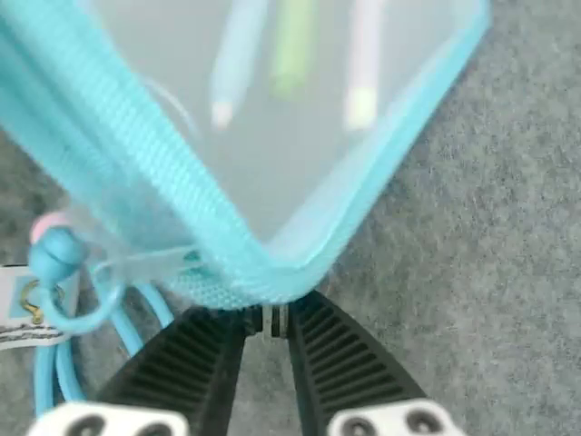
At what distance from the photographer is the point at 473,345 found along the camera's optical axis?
0.714 feet

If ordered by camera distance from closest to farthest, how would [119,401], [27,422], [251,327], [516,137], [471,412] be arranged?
[119,401]
[251,327]
[27,422]
[471,412]
[516,137]

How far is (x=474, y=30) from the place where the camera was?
0.223 metres

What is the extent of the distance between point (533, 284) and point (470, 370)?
67 mm

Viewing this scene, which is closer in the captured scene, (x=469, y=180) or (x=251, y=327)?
(x=251, y=327)

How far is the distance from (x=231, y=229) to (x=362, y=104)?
113mm

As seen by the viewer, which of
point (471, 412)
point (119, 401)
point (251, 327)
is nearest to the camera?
point (119, 401)

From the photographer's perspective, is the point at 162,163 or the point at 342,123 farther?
the point at 342,123

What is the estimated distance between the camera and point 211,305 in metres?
0.105

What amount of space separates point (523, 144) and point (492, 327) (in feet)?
0.346

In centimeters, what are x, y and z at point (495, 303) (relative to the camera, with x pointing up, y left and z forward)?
(-4.7, -10.9, 22.8)

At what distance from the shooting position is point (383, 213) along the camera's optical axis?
20.2cm

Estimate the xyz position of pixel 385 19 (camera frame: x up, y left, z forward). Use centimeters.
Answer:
(9.3, -4.0, 19.3)

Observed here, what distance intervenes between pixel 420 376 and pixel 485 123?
0.140 m

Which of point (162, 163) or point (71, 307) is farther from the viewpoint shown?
point (71, 307)

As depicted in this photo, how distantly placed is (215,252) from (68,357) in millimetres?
98

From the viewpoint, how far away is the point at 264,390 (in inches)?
6.64

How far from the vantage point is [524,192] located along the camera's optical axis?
0.777ft

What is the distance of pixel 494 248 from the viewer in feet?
0.751

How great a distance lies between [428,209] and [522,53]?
0.113 m

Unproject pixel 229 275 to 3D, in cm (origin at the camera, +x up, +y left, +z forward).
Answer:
(-1.3, 1.6, 9.3)

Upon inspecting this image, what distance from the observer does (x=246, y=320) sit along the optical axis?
4.45 inches

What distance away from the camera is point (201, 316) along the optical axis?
10.5 centimetres
